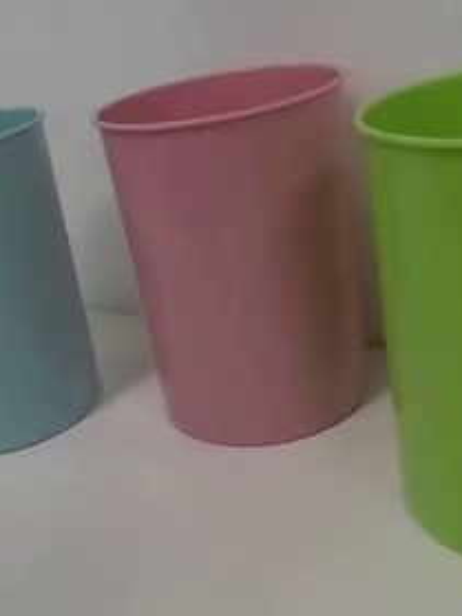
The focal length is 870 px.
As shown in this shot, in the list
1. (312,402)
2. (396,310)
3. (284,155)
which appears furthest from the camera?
(312,402)

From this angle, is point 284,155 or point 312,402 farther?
point 312,402

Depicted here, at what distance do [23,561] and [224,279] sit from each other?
0.21m

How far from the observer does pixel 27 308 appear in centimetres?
59.1

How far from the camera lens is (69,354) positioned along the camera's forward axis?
0.63m

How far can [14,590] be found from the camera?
0.47m

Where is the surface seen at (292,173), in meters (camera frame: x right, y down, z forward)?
(0.035, -0.078, 0.512)

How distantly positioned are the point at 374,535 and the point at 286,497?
6.3cm

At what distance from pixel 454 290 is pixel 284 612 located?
0.18 metres

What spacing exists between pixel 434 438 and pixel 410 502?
63mm

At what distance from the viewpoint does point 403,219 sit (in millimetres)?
399

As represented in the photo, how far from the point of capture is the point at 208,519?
512mm

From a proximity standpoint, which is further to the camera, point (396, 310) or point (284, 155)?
point (284, 155)

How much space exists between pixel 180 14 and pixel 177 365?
0.27 m

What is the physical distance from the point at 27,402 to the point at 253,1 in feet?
1.07

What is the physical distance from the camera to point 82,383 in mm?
648

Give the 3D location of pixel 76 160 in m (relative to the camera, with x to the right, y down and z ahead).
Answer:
(-0.138, -0.132, 0.773)

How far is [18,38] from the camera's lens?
0.74 m

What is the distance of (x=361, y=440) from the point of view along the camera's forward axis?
568 millimetres

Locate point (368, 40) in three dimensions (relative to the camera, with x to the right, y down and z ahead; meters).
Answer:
(0.090, -0.177, 0.591)

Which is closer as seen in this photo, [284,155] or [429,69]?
[284,155]

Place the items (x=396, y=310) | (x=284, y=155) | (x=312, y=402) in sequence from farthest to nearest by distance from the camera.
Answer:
(x=312, y=402) → (x=284, y=155) → (x=396, y=310)

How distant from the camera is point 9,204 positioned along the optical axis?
56.6 centimetres
